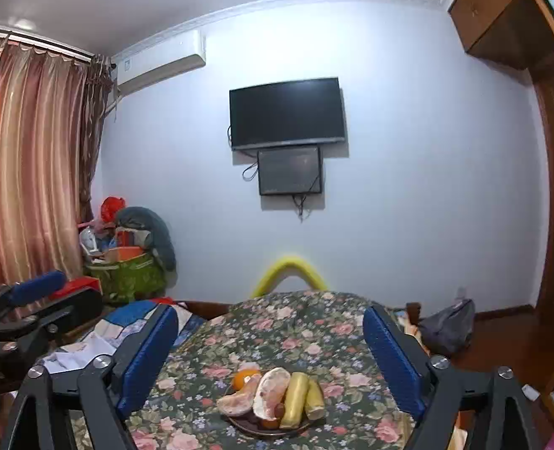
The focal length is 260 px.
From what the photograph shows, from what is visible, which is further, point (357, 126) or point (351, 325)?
point (357, 126)

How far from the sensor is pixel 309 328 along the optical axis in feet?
2.37

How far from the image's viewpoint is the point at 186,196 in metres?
1.81

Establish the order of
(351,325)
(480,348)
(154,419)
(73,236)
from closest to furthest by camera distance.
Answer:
1. (154,419)
2. (351,325)
3. (480,348)
4. (73,236)

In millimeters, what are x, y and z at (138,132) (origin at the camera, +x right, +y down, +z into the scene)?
(-1137, -786, 1847)

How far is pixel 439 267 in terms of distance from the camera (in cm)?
150.8

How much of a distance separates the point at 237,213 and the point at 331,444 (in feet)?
5.09

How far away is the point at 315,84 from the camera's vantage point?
58.24 inches

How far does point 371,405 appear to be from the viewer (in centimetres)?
38.6

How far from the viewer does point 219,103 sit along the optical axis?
1682mm

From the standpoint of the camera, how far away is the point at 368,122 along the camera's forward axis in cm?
149.9

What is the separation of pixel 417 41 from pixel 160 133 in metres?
2.07

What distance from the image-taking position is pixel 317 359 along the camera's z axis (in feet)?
1.90

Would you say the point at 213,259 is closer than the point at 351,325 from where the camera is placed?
No

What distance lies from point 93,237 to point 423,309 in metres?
2.54

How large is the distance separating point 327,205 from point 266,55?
1.16m

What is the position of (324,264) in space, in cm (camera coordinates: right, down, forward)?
(31.2, 25.8, 166.5)

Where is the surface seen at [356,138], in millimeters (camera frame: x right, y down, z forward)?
(500, -550, 1530)

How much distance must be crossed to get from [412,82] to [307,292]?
1.54 metres

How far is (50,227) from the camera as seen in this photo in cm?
132.8

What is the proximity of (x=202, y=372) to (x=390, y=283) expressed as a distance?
1425mm

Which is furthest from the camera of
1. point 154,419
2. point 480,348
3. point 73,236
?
point 73,236

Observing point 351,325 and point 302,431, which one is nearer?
point 302,431
